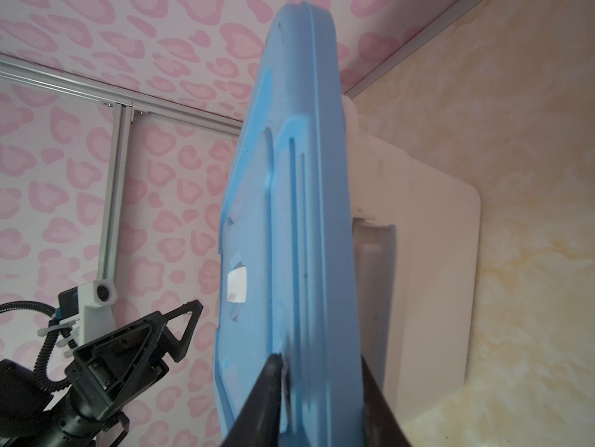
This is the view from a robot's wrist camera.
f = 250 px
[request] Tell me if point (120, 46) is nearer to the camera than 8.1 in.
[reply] nope
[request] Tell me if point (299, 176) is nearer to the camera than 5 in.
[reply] yep
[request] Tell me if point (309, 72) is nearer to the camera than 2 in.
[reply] nope
